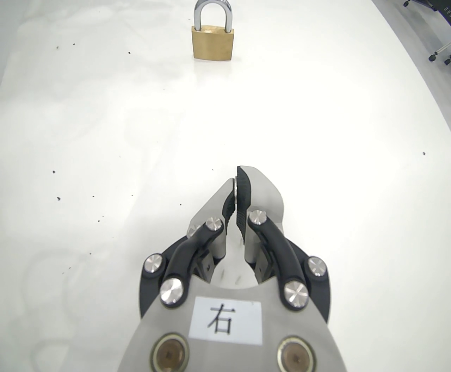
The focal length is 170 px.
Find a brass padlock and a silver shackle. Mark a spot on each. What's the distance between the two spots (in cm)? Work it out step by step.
Brass padlock: at (212, 42), depth ≈ 18.2 cm
Silver shackle: at (198, 26), depth ≈ 17.3 cm
Gap in the image plane ≈ 1.8 cm
Depth gap = 18.2 - 17.3 = 0.9 cm
Distance = √(gap in the image plane² + depth gap²) = √(1.8² + 0.9²) = 2.0 cm
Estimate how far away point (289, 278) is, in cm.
6.0
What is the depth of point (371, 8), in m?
0.256
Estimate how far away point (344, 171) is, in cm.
17.0
